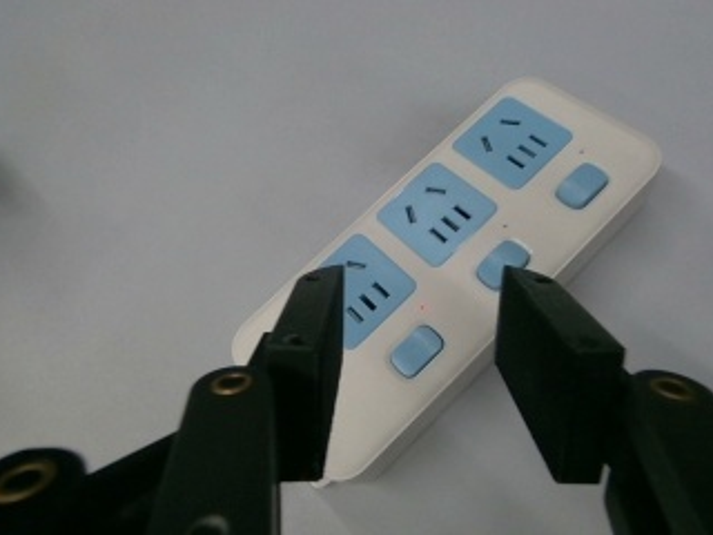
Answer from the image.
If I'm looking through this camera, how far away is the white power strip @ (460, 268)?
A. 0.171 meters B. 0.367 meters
A
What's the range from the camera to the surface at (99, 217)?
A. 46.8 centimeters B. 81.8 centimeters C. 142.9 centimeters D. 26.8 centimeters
D
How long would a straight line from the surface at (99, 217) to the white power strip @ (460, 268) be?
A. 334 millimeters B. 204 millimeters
B
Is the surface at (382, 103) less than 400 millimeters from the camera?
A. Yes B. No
A
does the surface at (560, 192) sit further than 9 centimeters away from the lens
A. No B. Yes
B
